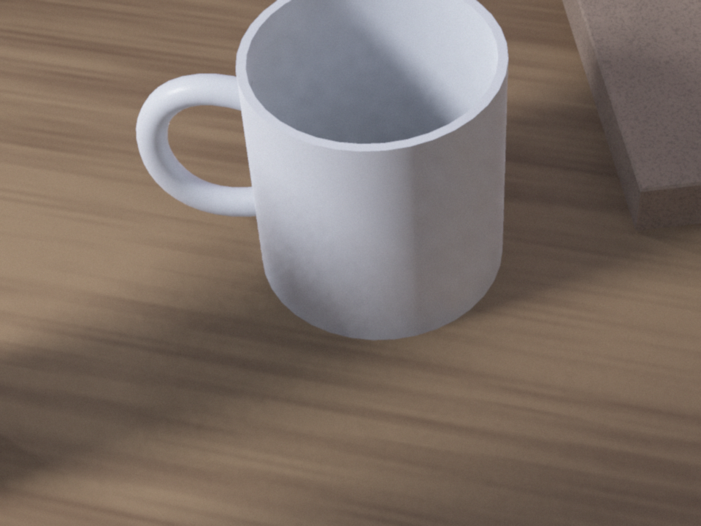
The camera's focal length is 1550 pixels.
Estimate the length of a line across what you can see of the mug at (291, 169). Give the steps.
Physical span ≈ 11.6 cm
Edge pixels: (147, 169), (504, 169)
Span in the image = 504 − 147 = 357 px
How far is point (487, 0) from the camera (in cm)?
61.5
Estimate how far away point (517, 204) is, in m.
0.539
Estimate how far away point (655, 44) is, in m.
0.561
